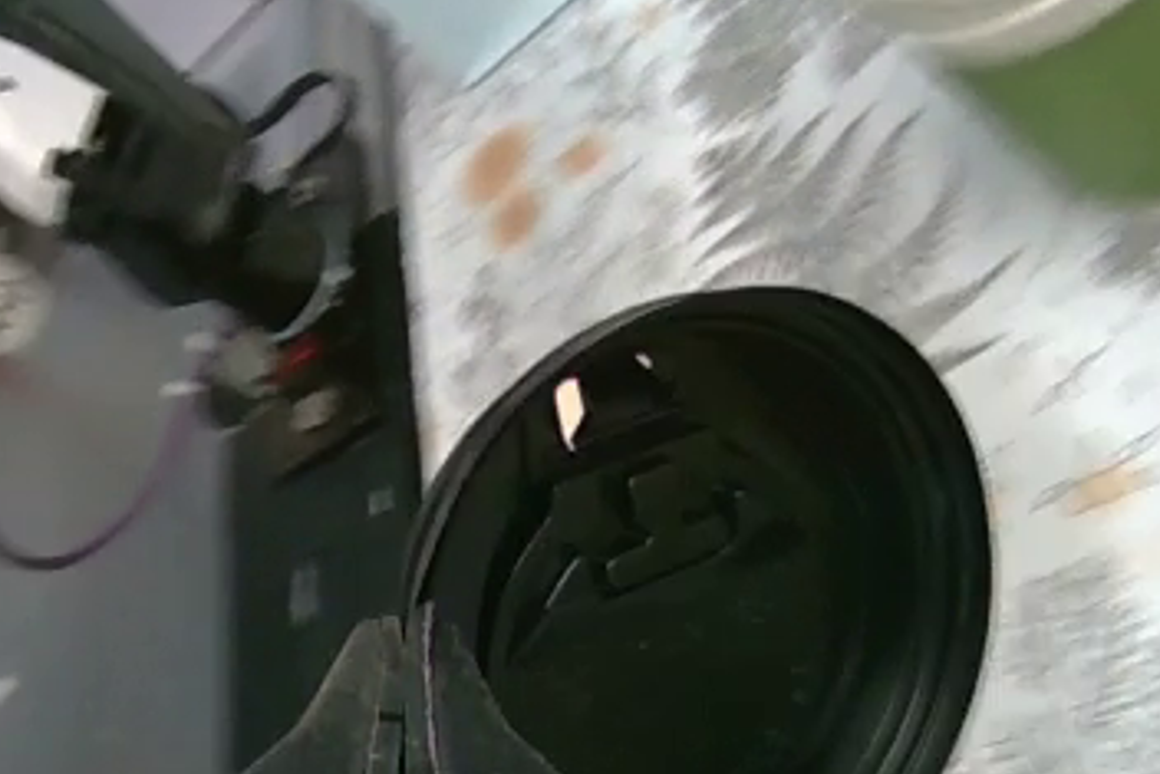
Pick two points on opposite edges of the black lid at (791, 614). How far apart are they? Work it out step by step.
Actual span ≈ 8.0 cm
Edge pixels: (542, 366), (943, 766)
Span in the image = √((943 - 542)² + (766 - 366)²) = 566 px
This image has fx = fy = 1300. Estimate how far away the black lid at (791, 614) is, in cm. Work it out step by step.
Depth = focal length × actual span / span in the image = 1300 × 8.0 / 566 = 18.4 cm
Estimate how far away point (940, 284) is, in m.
0.39
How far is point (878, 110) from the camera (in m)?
0.44
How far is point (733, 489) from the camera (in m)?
0.18
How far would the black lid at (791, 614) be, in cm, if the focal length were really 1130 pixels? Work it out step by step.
Depth = focal length × actual span / span in the image = 1130 × 8.0 / 566 = 16.0 cm
